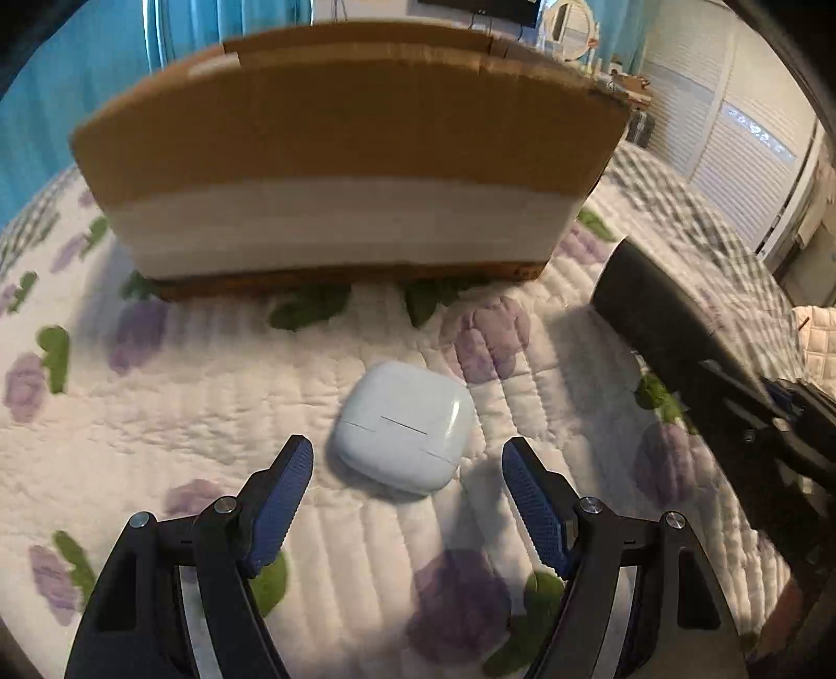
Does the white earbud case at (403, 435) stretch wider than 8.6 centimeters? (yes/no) no
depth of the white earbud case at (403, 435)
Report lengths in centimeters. Close to 10.2 centimeters.
